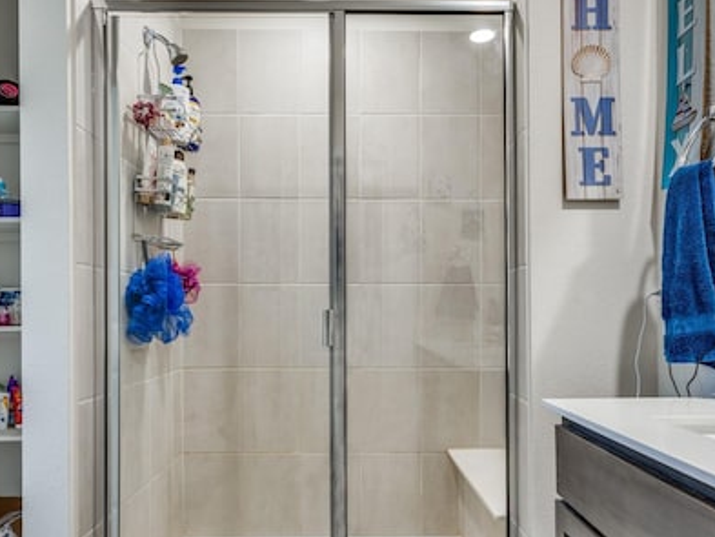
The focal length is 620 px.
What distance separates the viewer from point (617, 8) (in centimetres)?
163

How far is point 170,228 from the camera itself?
1.94m

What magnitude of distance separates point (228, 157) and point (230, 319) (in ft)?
1.66

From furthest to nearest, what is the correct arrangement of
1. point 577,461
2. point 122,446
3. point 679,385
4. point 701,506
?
1. point 122,446
2. point 679,385
3. point 577,461
4. point 701,506

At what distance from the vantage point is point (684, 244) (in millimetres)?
1300

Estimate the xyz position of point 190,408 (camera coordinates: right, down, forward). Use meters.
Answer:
(-0.54, 0.45, 1.96)

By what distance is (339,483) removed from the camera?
1.81 metres

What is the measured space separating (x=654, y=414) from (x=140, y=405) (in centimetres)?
141

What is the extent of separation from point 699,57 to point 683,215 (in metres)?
0.43

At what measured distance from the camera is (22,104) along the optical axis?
62.7 inches

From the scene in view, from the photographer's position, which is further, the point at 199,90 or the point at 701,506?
the point at 199,90

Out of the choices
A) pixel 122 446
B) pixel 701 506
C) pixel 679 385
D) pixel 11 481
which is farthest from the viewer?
pixel 11 481

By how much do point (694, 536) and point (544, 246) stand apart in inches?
37.5

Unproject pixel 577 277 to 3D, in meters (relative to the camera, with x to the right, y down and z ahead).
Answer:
(0.57, 0.03, 1.60)

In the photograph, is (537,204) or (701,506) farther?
(537,204)

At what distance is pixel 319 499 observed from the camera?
6.01 ft

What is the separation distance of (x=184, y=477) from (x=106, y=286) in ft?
2.11

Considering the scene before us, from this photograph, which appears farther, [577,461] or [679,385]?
[679,385]

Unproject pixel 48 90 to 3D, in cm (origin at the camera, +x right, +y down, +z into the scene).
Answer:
(-79, -45, 159)

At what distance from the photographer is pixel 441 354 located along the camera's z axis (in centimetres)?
190

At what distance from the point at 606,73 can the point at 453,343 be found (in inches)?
33.2

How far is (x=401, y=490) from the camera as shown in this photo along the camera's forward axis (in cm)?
198

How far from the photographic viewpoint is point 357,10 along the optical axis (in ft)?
6.01
